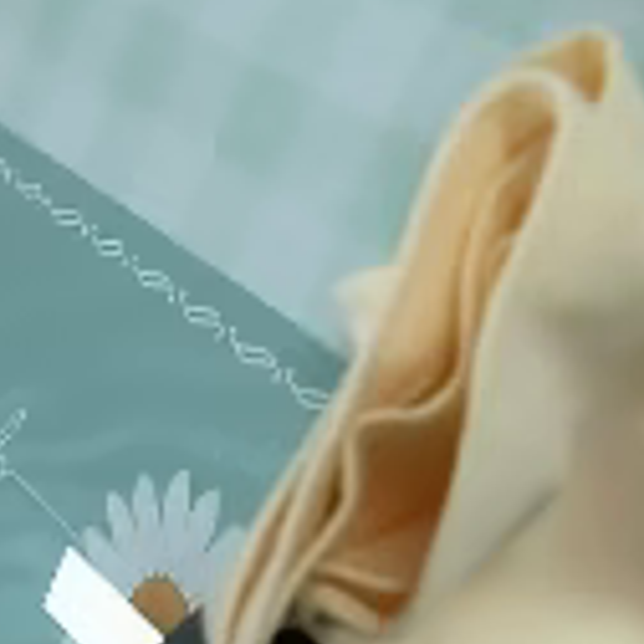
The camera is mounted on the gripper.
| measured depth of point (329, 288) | 450 millimetres |
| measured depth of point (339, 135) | 459 millimetres |
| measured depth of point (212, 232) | 496 millimetres |
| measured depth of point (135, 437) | 509 millimetres |
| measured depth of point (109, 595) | 505 millimetres |
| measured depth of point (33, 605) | 539 millimetres |
